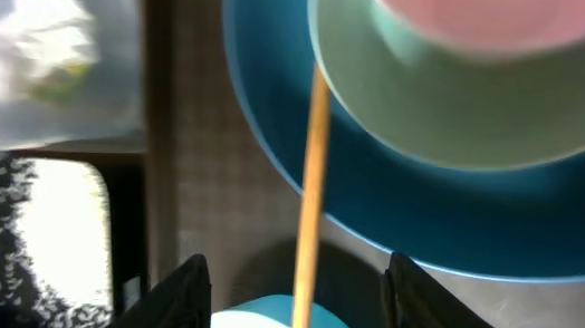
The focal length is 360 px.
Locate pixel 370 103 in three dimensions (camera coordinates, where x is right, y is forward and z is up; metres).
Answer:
(0.029, 0.135, 0.023)

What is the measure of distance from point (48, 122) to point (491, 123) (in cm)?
25.6

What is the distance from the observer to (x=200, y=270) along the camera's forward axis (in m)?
0.088

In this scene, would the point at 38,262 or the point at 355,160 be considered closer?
the point at 355,160

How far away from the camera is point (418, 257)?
0.436ft

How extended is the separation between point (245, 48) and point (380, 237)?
100 mm

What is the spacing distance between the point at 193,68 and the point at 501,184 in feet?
0.596

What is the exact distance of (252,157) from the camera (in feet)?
0.708

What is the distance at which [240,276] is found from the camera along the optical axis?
0.230 metres

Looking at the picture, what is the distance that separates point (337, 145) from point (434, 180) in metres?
0.046

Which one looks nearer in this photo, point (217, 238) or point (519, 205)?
point (519, 205)

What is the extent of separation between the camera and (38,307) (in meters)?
0.339

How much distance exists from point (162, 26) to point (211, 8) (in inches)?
1.49

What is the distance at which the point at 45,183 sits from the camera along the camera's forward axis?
31.0 centimetres

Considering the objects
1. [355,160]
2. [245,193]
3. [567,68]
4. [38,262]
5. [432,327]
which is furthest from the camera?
[38,262]

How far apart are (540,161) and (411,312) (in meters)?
0.074

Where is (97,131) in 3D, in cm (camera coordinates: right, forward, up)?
(-13.2, 24.4, 2.2)

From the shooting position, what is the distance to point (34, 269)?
0.334m

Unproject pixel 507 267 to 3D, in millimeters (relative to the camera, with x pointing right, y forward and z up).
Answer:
(73, 123, -35)

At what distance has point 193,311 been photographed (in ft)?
0.272

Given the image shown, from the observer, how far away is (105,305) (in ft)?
0.962

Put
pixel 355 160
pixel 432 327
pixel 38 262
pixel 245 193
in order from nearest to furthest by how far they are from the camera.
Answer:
pixel 432 327 < pixel 355 160 < pixel 245 193 < pixel 38 262

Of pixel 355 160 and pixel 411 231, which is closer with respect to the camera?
pixel 411 231
